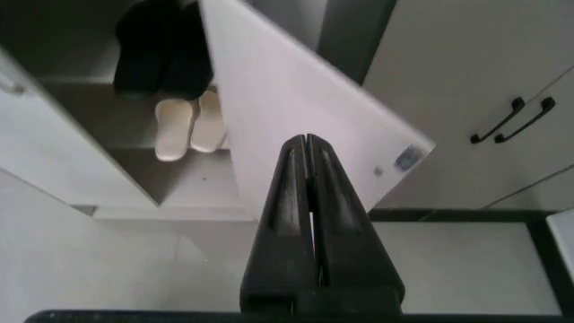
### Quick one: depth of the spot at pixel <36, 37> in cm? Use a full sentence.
Along the camera's viewing axis, the spot at pixel <36, 37> is 52.2 cm out.

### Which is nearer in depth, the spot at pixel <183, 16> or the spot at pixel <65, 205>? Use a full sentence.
Of the spot at pixel <65, 205> and the spot at pixel <183, 16>, the one nearer the lens is the spot at pixel <183, 16>.

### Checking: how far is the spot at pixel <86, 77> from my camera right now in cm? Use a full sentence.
Looking through the camera, the spot at pixel <86, 77> is about 52.4 cm away.

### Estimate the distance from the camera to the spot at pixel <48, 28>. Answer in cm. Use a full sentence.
The depth of the spot at pixel <48, 28> is 52.8 cm.

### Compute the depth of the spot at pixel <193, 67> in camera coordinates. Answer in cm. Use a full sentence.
From the viewpoint of this photo, the spot at pixel <193, 67> is 52.6 cm away.

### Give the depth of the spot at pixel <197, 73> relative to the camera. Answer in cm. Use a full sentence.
The spot at pixel <197, 73> appears at a camera distance of 52.6 cm.

